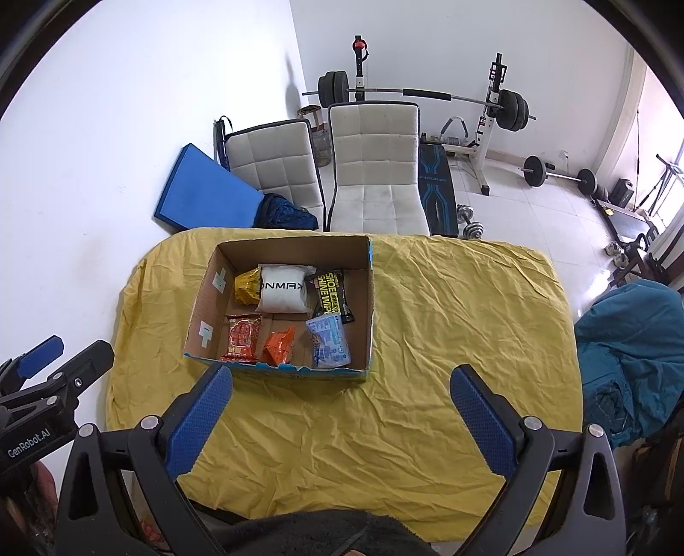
### please estimate depth for the surface at (450, 124)
Around 1658 millimeters.

### How far apart, point to point, are the surface at (430, 461) and the surface at (254, 327)?
Around 419 millimeters.

### depth of the surface at (376, 499)
Around 345 millimeters.

### Give me the depth of the surface at (537, 288).
Around 490 millimeters.

### distance from camera to the surface at (254, 327)?
Around 510 millimeters.

### depth of the surface at (430, 461)
Around 366 millimeters.

### Give me the range from the camera to the surface at (295, 504).
Around 349 millimeters.

